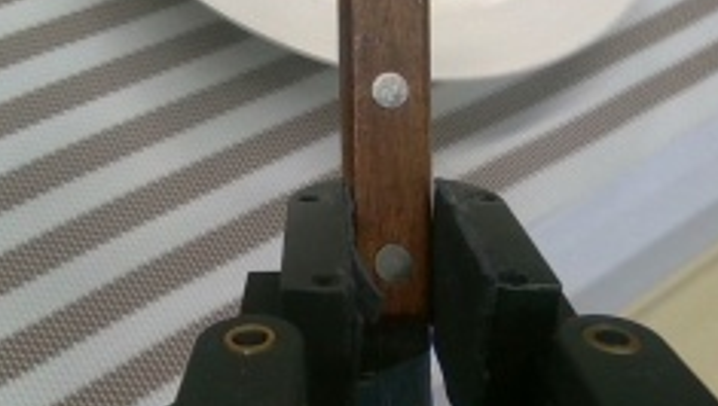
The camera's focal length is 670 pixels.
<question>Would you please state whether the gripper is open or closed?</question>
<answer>Closed around an object</answer>
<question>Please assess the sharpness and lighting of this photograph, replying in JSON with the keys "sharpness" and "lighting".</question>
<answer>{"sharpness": "slightly soft", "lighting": "adequate"}</answer>
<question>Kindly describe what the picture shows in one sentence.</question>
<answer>A black gripper holds a brown wooden handle with two metal rivets above a striped grey-brown and white surface, with part of a white plate visible at the top.</answer>
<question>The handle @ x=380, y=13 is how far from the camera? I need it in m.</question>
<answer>Approx. 0.101 metres</answer>
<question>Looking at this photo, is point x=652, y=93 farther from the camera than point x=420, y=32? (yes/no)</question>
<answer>Yes</answer>
